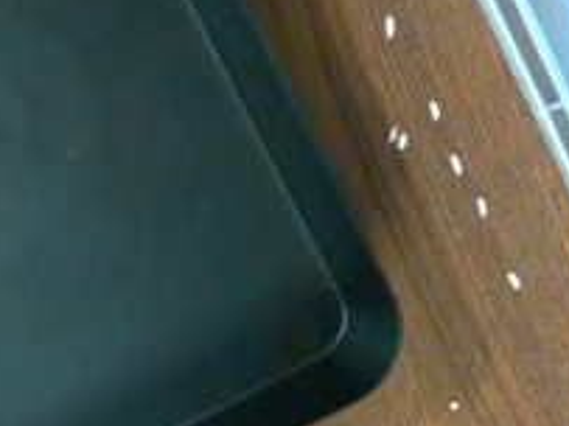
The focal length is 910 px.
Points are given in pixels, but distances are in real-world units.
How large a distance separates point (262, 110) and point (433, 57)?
63 millimetres

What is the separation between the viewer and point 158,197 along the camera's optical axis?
31.7 centimetres

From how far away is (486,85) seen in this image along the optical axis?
33.3 centimetres

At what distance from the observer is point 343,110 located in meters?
0.33

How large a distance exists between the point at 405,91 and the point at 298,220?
0.06 metres

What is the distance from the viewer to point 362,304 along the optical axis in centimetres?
31.8

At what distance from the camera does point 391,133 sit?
0.33 metres

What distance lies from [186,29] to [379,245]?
0.10 metres

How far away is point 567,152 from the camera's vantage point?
0.33m

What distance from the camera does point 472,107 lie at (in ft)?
1.09

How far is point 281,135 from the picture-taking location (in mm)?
317

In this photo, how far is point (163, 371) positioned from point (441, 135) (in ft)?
0.42

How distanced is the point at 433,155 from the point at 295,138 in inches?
2.04

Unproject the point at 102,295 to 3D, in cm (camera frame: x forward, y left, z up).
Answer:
(31.3, 6.4, -2.9)

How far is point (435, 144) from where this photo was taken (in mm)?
330

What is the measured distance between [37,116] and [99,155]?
25 millimetres

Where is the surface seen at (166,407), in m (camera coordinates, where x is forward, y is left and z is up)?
(0.315, 0.042, -0.069)

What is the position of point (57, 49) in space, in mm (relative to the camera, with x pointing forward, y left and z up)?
(314, 78, 56)
